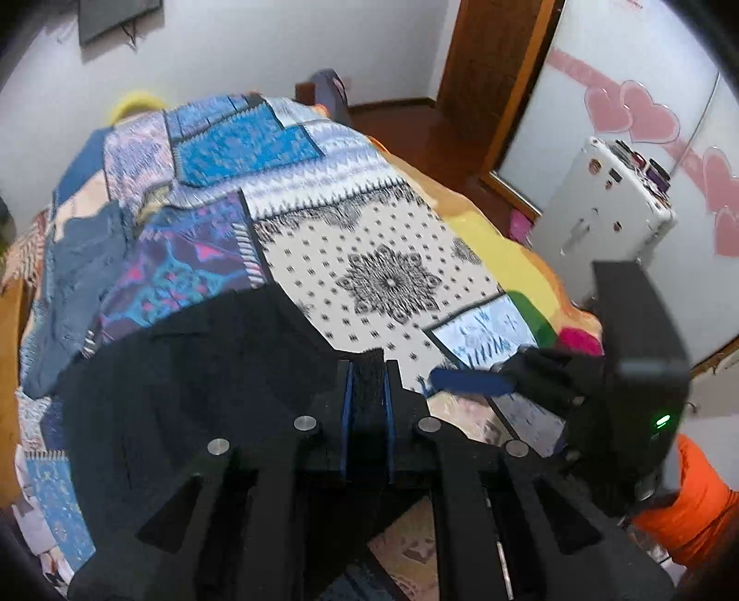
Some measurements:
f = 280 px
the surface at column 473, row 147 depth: 160.0 cm.
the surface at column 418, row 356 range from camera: 22.6 cm.
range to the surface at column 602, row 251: 68.6 cm.
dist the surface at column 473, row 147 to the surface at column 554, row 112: 81.5 cm.
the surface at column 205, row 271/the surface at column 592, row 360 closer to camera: The surface at column 592, row 360.
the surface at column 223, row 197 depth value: 31.8 cm.
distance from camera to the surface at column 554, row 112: 81.8 cm.
